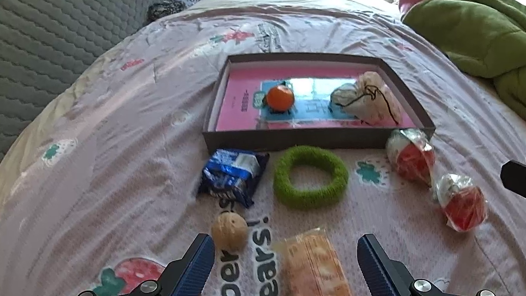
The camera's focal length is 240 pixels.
**the blue snack packet how wide
Answer in inches.**
About 2.2 inches.

**Which of these two is further from the camera: the blue snack packet, the orange ball?**
The orange ball.

**How much is the width of the orange ball (inches)?**
About 1.5 inches.

